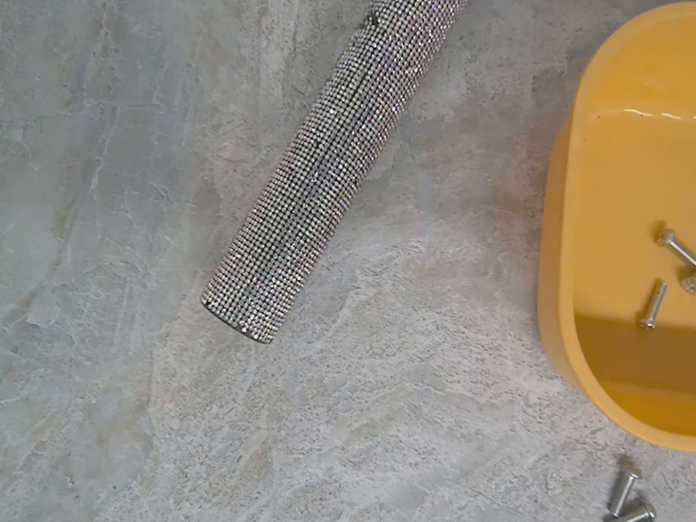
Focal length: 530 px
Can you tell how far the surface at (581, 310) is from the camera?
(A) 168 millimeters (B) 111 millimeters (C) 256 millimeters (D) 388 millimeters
C
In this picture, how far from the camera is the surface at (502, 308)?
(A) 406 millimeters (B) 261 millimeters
B
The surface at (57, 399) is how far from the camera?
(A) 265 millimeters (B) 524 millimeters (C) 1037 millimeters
A
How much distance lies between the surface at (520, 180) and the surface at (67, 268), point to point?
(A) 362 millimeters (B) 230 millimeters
B
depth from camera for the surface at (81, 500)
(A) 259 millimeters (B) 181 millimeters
A
